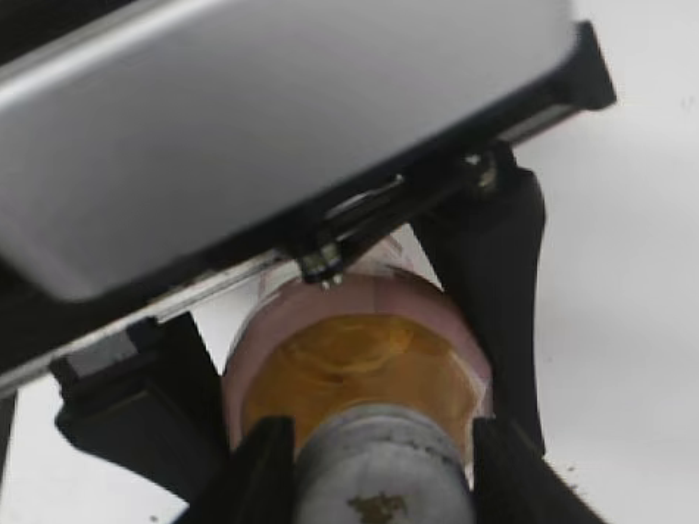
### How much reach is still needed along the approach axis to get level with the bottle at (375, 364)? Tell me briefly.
The bottle: 1.6 centimeters.

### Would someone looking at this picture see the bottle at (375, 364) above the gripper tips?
Yes.

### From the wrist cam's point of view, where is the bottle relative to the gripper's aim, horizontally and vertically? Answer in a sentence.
Slide 0.2 centimeters left and 1.3 centimeters up.

